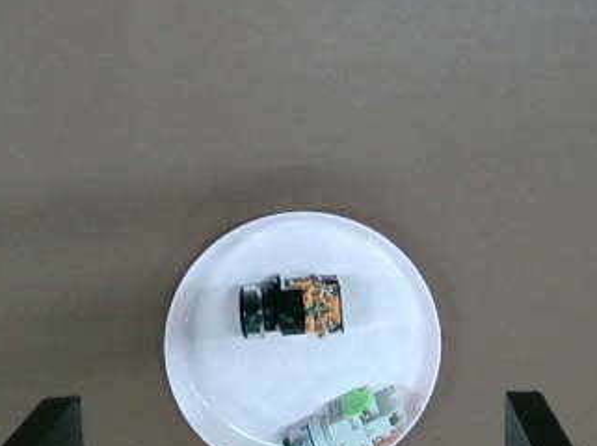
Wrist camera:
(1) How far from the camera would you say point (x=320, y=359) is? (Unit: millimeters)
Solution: 509 mm
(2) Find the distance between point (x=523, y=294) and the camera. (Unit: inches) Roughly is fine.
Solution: 20 in
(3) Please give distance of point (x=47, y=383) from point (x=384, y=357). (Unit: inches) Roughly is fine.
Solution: 9 in
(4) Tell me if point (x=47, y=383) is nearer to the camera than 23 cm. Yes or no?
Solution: no
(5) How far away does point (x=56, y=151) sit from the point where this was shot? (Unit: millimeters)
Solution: 487 mm
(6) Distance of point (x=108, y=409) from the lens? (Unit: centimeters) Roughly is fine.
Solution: 52 cm
